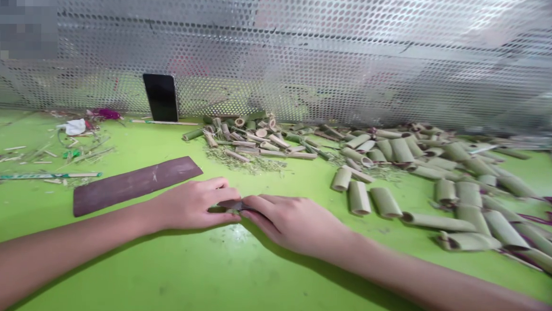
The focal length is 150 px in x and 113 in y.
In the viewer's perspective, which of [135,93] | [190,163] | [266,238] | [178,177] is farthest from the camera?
[135,93]

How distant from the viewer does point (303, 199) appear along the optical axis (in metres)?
0.250

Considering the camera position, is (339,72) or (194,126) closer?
(194,126)

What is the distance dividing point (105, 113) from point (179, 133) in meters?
0.237

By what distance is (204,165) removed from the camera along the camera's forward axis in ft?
0.989

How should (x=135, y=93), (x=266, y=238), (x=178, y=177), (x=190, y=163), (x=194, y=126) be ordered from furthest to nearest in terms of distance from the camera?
1. (x=135, y=93)
2. (x=194, y=126)
3. (x=190, y=163)
4. (x=178, y=177)
5. (x=266, y=238)

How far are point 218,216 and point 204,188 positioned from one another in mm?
59

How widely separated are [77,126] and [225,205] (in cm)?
42.5

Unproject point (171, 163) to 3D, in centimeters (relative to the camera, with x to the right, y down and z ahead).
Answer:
(-21.6, 2.2, 27.2)

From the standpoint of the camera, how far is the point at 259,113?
18.29 inches

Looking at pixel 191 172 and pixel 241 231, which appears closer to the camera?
pixel 241 231

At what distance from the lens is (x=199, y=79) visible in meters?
0.420

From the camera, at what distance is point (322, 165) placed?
437 mm

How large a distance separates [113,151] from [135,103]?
505 millimetres

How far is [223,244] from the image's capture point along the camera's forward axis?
204mm

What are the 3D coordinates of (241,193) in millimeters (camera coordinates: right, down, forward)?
(-61, 96, 285)

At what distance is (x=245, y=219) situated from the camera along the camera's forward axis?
230mm

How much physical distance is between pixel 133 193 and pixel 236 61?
19.76 inches

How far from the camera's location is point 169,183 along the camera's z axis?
0.772ft

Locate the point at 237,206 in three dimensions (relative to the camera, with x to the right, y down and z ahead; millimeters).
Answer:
(-56, 105, 231)

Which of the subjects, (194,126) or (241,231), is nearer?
(241,231)

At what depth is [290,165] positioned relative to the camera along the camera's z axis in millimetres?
398

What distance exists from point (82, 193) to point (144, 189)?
3.99 inches
